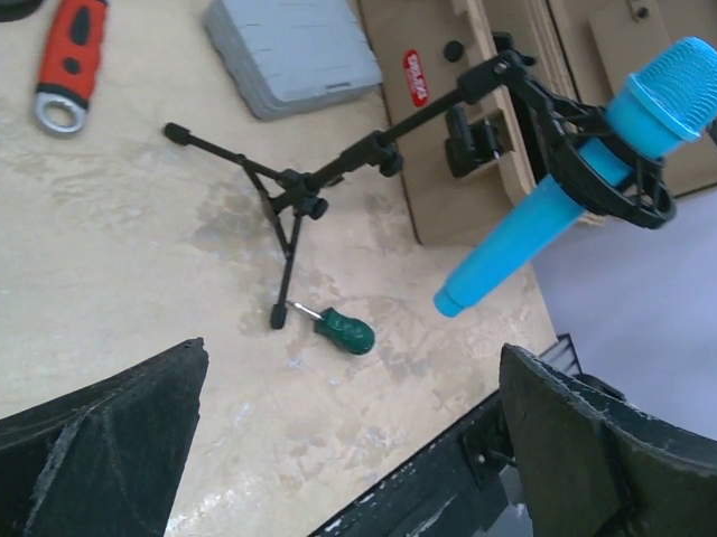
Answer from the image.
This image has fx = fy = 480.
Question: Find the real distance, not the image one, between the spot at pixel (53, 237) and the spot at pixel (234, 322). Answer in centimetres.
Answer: approximately 14.6 centimetres

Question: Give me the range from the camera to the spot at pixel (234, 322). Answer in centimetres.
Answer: approximately 41.5 centimetres

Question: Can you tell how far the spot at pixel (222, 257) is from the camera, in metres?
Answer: approximately 0.424 metres

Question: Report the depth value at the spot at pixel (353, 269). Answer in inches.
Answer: approximately 21.0 inches

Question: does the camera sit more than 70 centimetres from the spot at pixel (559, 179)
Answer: no

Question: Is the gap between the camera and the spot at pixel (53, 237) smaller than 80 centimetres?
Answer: yes

